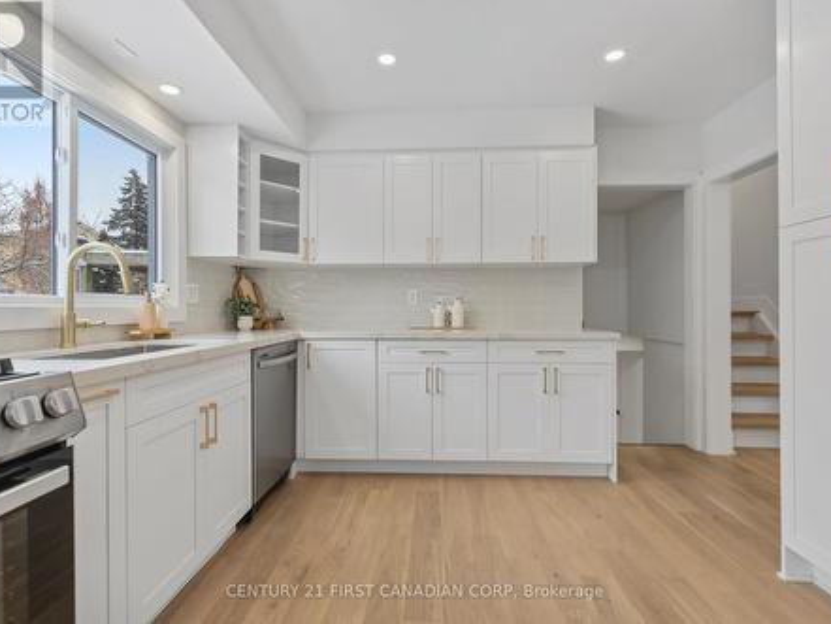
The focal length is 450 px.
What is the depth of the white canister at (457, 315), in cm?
342.6
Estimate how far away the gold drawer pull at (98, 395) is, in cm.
125.2
